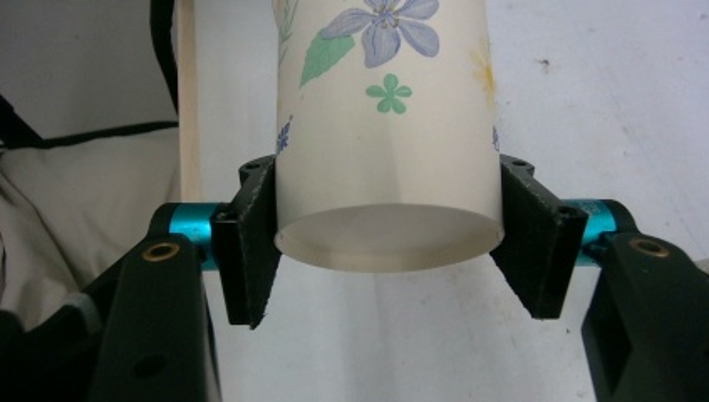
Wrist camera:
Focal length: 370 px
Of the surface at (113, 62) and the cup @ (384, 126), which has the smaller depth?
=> The cup @ (384, 126).
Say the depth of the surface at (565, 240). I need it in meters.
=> 0.076 meters.
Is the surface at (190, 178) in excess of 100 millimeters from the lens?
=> Yes.
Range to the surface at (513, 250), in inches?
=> 3.6 inches.
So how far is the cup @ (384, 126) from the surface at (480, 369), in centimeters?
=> 17.0 centimeters.
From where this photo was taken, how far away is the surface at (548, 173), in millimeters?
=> 241 millimeters.
